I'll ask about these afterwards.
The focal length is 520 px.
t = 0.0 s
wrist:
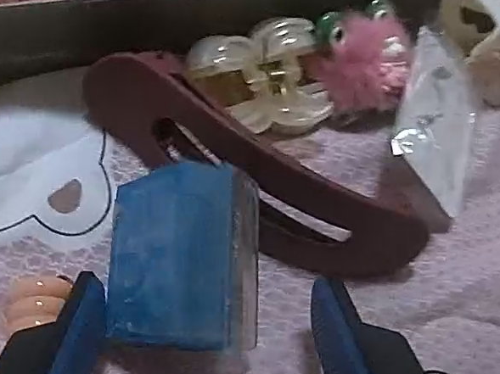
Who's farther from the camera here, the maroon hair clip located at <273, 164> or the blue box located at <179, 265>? The maroon hair clip.
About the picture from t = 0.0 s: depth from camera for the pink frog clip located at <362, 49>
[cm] 16.0cm.
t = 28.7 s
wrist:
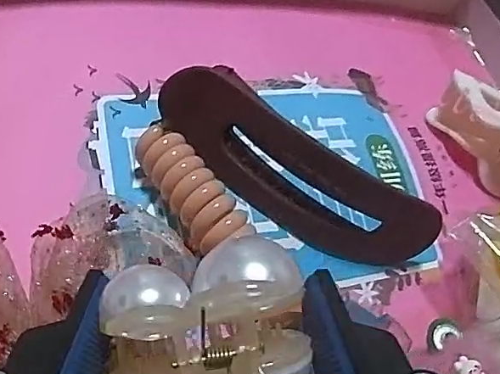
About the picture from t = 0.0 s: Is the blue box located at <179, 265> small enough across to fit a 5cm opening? Yes.
